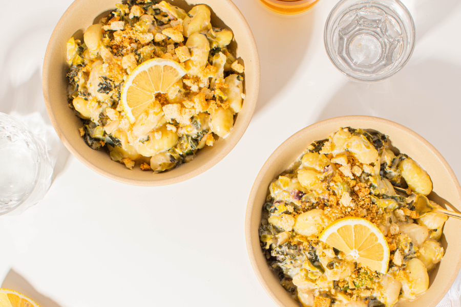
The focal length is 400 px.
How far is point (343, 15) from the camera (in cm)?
40.3
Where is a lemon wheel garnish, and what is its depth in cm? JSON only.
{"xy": [359, 242], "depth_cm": 32.1}
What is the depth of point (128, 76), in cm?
33.7
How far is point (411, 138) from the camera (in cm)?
33.6
